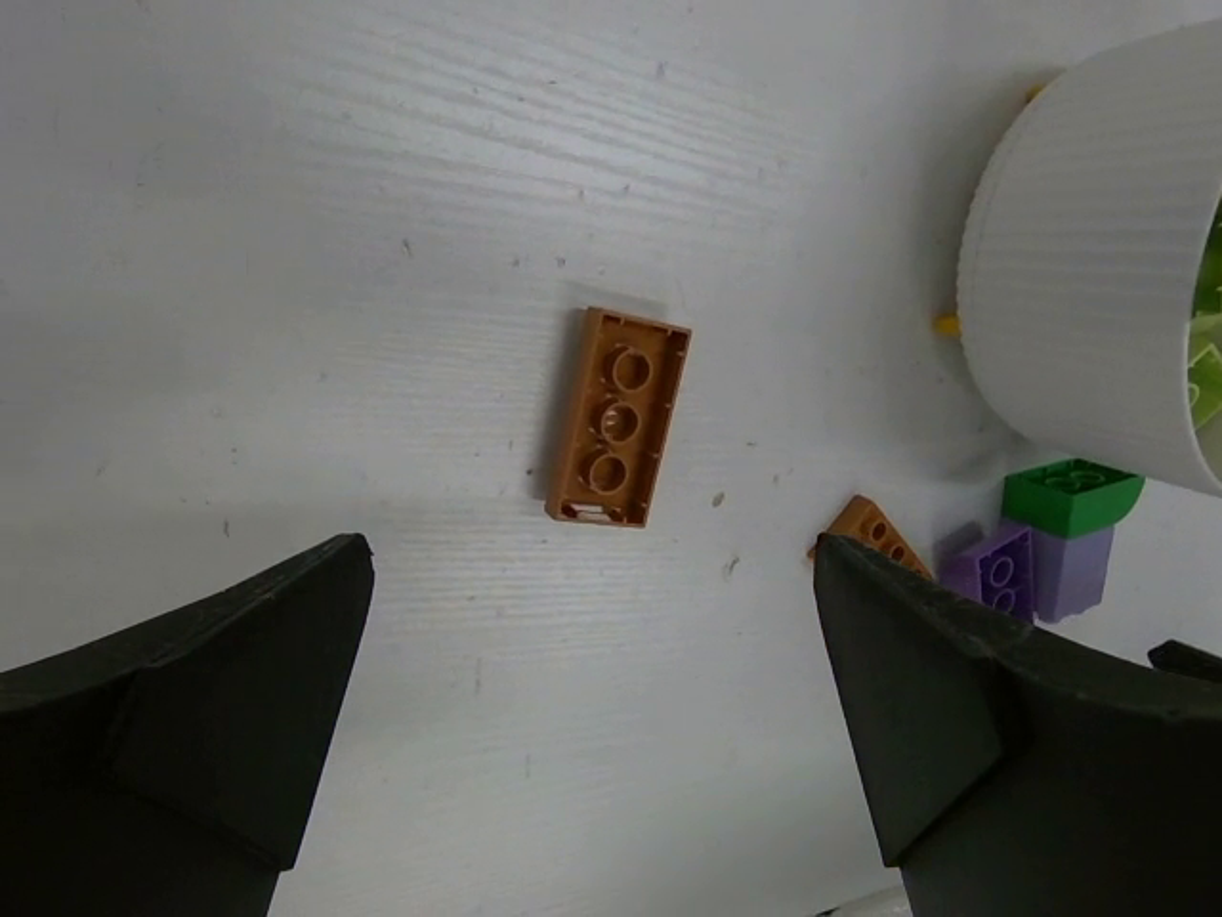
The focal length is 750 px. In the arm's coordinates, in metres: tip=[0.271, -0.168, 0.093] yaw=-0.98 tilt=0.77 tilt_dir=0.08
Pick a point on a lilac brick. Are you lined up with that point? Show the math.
Lilac brick: at (1072, 564)
Spot straight below the gripper: (479, 466)
Offset right in the image ≈ 0.242 m
Offset up in the image ≈ -0.063 m
Image right, in the arm's axes = (cos(yaw), sin(yaw)) = (cos(-0.98), sin(-0.98)) = (0.557, -0.830)
Image up, in the arm's axes = (-sin(yaw), cos(yaw)) = (0.830, 0.557)
Move = offset right × image right + offset up × image up = 0.242 × (0.557, -0.830) + (-0.063) × (0.830, 0.557) = (0.083, -0.236) m
New position = tip + move = (0.271, -0.168) + (0.083, -0.236) = (0.354, -0.404) m
Distance to move = √(0.083² + (-0.236)²) = 0.250 m
Lined up (within 0.02 m)? 0.250 ≥ 0.02, so no
